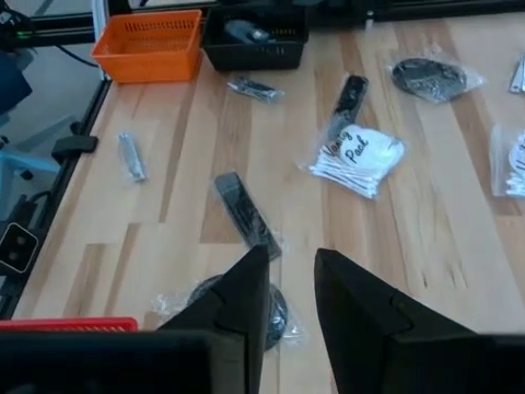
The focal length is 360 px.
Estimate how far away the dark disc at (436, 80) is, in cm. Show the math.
Real size ≈ 9.7 cm
Opposite edges: (393, 70), (465, 88)
Size in pixels = √((465 - 393)² + (88 - 70)²) = 74 px
Depth = focal length × real size / size in pixels = 360 × 9.7 / 74 = 47.2 cm
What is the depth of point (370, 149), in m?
0.407
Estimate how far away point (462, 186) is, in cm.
39.3
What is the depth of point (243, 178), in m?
0.430
